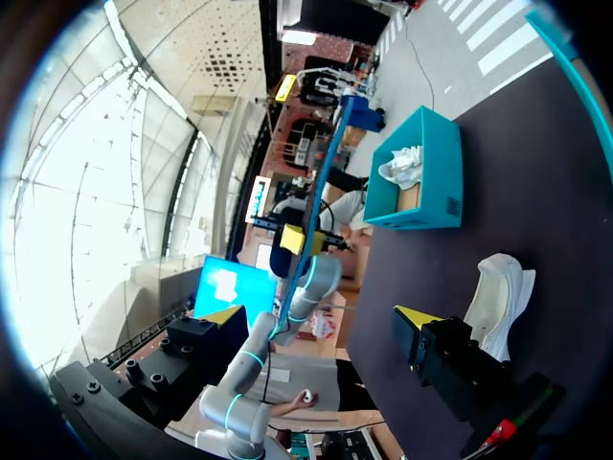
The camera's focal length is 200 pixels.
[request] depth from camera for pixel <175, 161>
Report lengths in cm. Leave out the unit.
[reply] 445.1
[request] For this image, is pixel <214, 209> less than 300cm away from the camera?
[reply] Nope
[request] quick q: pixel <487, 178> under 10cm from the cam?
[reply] Nope
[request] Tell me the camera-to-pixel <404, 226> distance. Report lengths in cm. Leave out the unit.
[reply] 61.1
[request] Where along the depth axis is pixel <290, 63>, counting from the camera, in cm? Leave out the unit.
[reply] 487.4
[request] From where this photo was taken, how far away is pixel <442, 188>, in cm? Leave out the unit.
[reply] 39.4
